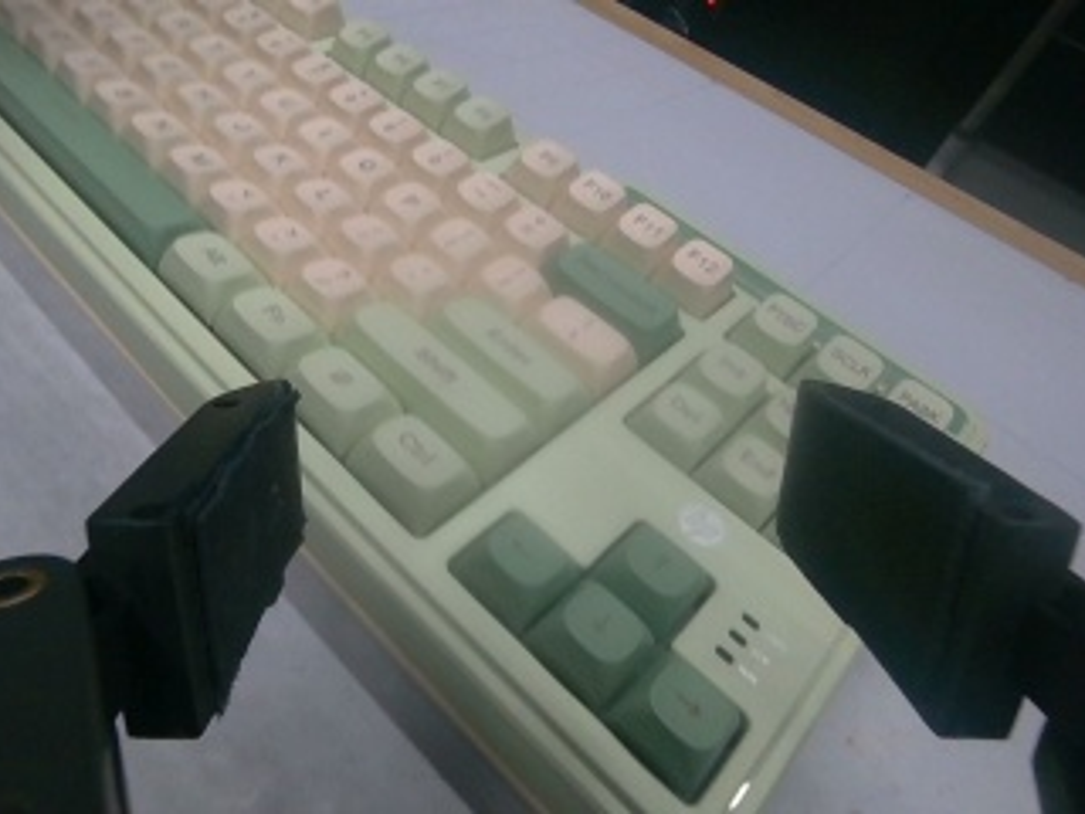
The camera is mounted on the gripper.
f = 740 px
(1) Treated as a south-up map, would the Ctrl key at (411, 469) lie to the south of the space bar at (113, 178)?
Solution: no
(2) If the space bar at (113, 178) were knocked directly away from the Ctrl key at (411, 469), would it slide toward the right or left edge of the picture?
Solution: left
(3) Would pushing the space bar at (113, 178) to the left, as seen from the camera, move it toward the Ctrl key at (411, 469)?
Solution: no
